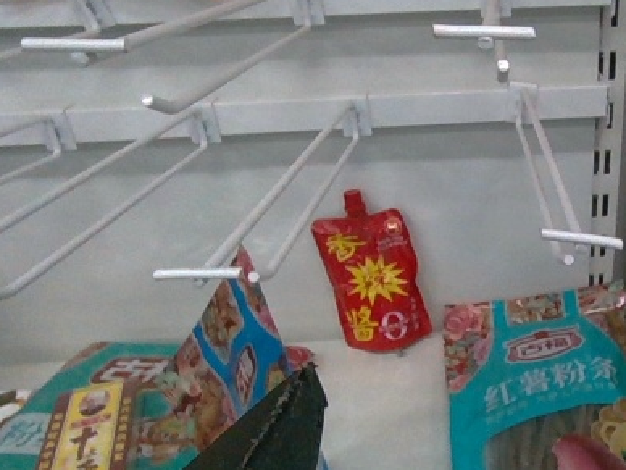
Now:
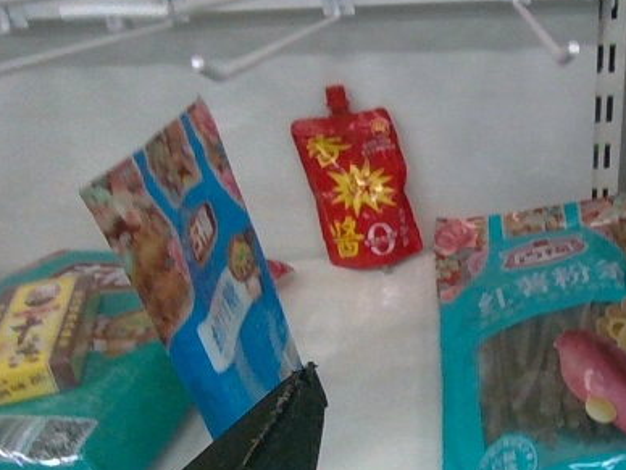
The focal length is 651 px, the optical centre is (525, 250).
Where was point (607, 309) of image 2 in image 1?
[601, 411]
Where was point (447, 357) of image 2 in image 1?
[456, 453]
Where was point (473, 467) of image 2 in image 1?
out of view
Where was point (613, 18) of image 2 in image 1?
[609, 128]
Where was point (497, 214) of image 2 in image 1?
[501, 299]
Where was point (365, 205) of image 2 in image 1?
[379, 296]
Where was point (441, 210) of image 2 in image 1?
[449, 295]
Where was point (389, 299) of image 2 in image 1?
[402, 383]
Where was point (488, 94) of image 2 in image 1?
[492, 195]
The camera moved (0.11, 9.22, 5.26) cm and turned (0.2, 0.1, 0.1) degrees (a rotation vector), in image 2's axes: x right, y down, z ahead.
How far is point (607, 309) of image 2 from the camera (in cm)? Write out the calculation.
In image 1: (601, 411)
Lens distortion: small
Without the rotation = (601, 411) rotated by (-0.2, -0.1, -0.1) degrees = (600, 413)
Disparity in y = 413 - 309 = 104 px
Pixels from centre = 413 - 250 = 163 px
Depth = (focal length × move down - pixels from centre × move ahead) / disparity = (651 × 9.22 - 163 × 5.26) / 104 = (6002.22 - 857.38) / 104 = 5144.84 / 104 = 49.5 cm
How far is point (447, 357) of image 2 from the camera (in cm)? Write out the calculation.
In image 1: (456, 453)
Lens distortion: small
Without the rotation = (456, 453) rotated by (-0.2, -0.1, -0.1) degrees = (455, 456)
Disparity in y = 456 - 357 = 99 px
Pixels from centre = 456 - 250 = 206 px
Depth = (focal length × move down - pixels from centre × move ahead) / disparity = (651 × 9.22 - 206 × 5.26) / 99 = (6002.22 - 1083.56) / 99 = 4918.66 / 99 = 49.7 cm
